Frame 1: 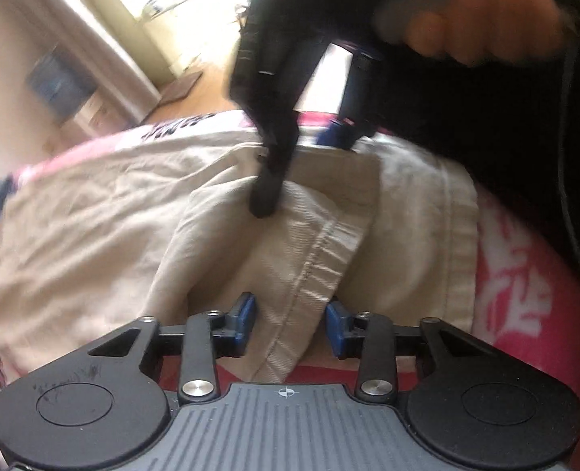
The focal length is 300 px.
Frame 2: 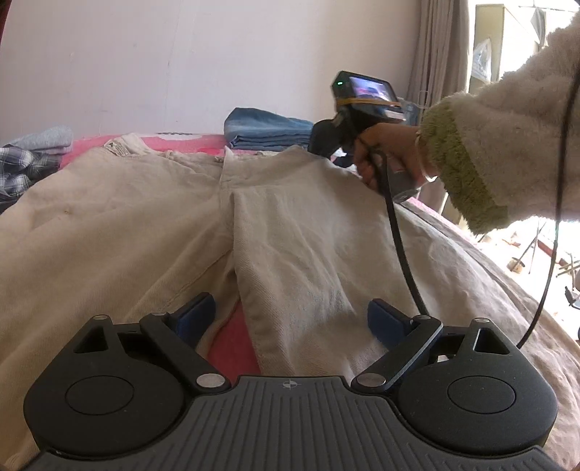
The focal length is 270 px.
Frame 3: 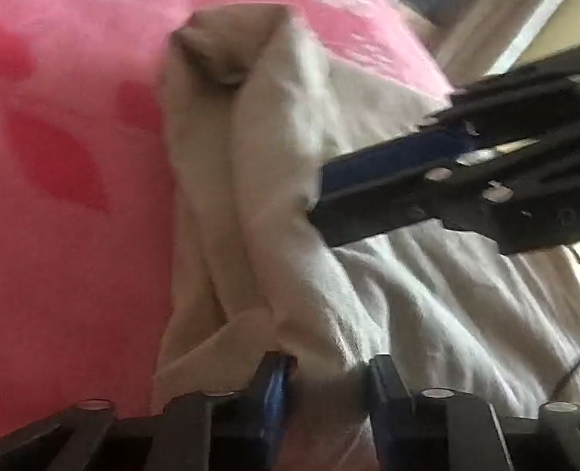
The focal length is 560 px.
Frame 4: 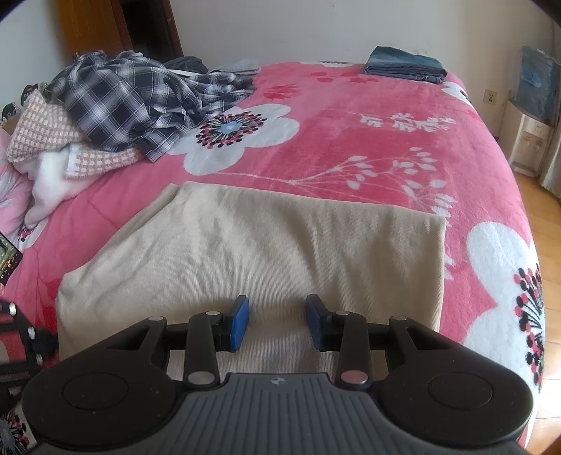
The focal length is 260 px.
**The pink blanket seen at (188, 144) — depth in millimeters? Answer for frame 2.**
490 mm

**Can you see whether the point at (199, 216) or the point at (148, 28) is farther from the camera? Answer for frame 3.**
the point at (148, 28)

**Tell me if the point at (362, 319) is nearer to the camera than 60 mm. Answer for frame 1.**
no

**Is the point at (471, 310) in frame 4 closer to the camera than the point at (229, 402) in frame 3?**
no

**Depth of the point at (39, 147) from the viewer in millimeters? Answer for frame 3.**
207 mm

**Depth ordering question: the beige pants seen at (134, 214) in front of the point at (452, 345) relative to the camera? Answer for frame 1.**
no

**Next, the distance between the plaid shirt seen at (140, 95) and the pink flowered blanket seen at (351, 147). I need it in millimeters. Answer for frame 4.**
340 mm

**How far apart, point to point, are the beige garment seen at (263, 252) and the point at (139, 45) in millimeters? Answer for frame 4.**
3038 mm

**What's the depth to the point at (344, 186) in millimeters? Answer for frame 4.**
270 mm

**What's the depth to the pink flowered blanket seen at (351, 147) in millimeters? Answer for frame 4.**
321 mm

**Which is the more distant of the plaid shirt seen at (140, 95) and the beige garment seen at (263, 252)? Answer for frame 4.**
the plaid shirt

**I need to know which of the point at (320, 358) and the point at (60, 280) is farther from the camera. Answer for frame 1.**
the point at (60, 280)

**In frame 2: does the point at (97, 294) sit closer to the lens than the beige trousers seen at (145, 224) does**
yes

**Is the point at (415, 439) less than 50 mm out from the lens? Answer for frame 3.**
no

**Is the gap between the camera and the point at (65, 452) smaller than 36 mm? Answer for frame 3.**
no

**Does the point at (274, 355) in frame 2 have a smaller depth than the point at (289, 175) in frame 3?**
yes

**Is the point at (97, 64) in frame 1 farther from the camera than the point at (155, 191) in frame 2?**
yes

